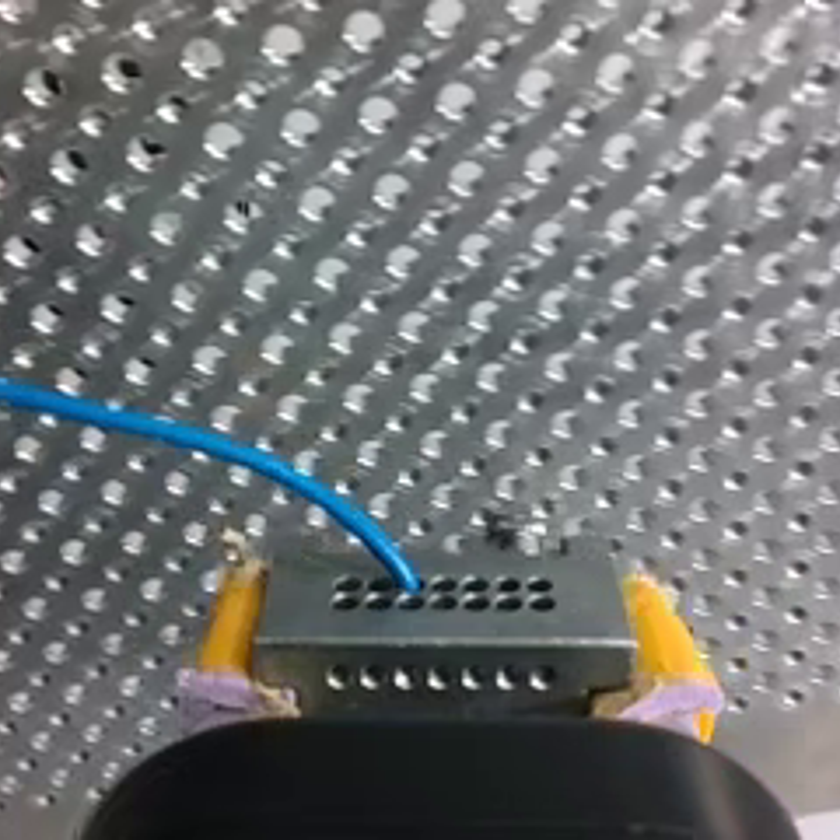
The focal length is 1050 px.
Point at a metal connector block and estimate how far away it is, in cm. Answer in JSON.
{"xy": [505, 638], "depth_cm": 11.4}
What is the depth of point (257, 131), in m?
0.269
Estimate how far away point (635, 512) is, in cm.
34.1
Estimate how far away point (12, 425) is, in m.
0.313
